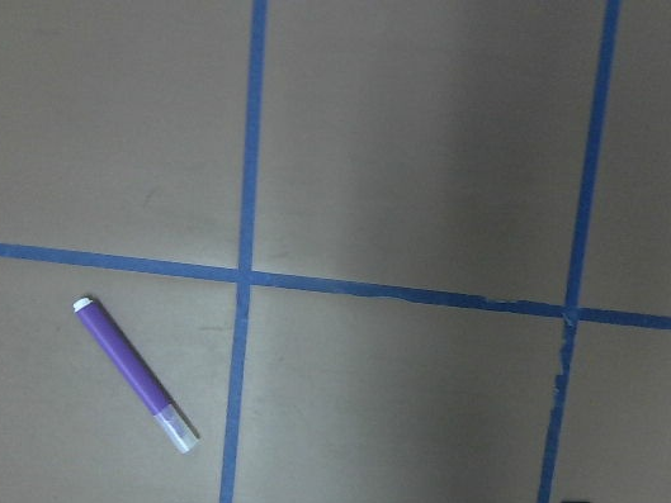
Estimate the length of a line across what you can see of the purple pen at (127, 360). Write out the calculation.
True size ≈ 13.4 cm
Edge pixels: (81, 299), (191, 446)
Size in the image = √((191 - 81)² + (446 - 299)²) = 184 px
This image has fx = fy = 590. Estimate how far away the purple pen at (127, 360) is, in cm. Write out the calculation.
Distance from the camera = focal length × true size / size in the image = 590 × 13.4 / 184 = 43.0 cm
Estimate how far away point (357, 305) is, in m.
0.431
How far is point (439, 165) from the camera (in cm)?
41.8
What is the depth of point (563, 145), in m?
0.416
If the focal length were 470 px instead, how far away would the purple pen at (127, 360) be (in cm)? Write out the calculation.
Distance from the camera = focal length × true size / size in the image = 470 × 13.4 / 184 = 34.2 cm
